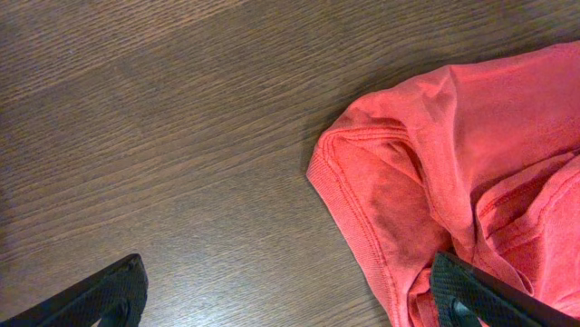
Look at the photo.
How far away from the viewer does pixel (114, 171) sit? 211 millimeters.
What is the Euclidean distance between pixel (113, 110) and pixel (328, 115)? 149 millimeters.
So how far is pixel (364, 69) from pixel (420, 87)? 39 millimeters.
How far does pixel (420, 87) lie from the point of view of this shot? 182 millimeters.
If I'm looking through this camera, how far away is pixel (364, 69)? 199 millimeters.
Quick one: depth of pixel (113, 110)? 203 millimeters.
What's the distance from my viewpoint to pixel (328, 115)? 205 millimeters.
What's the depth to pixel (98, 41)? 194 millimeters.
